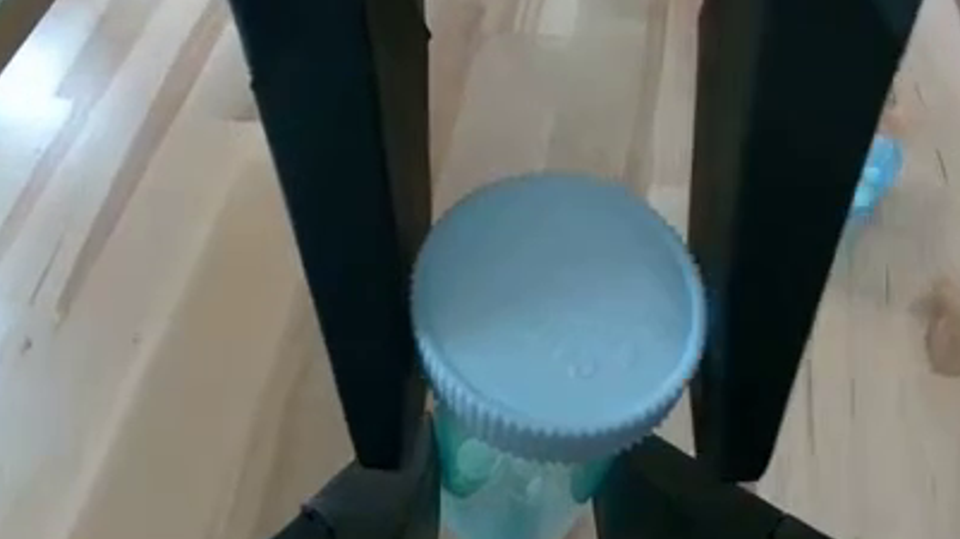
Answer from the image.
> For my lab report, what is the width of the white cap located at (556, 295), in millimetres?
~26mm
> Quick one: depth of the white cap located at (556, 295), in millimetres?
~69mm
